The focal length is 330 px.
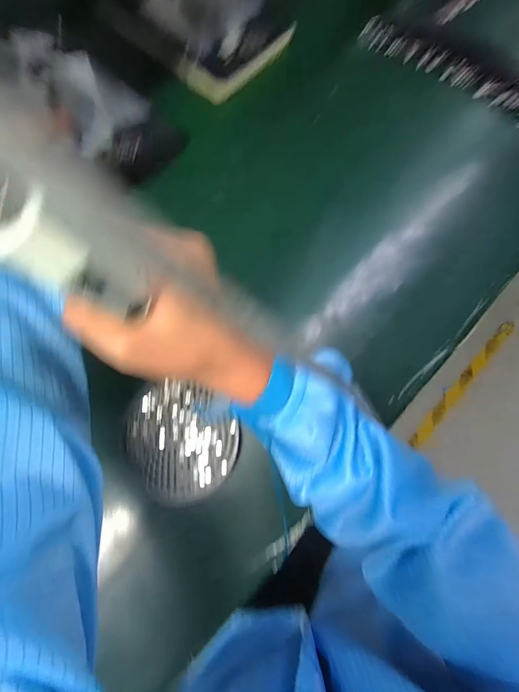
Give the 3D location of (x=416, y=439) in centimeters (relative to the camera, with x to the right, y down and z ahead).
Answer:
(50.0, 29.8, 104.5)

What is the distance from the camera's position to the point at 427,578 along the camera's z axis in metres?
0.24

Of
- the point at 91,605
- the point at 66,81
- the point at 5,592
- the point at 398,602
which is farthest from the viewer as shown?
the point at 66,81

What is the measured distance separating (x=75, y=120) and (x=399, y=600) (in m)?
0.57

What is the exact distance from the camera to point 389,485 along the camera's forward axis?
0.24m

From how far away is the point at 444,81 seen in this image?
45.2 cm

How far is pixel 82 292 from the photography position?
0.13 meters

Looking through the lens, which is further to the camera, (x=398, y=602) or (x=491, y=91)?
(x=491, y=91)

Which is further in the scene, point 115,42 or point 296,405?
point 115,42

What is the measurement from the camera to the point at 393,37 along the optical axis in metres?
0.45

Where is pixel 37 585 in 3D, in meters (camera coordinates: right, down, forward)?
(-0.096, 0.104, 0.141)

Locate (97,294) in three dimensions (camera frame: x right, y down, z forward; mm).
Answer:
(-68, -22, 138)

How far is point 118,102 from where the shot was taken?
1.393 feet

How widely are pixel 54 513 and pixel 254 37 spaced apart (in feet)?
1.87

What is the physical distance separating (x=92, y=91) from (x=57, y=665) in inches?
21.61

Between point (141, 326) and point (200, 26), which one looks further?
point (200, 26)

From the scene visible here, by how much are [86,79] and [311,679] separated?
65.8 cm

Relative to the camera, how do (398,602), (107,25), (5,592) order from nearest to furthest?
(5,592)
(398,602)
(107,25)

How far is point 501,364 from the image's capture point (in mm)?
1225

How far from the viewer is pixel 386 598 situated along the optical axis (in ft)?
0.87

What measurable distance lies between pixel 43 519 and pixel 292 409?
0.488 feet

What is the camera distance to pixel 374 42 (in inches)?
17.94

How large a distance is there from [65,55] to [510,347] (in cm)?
144.5
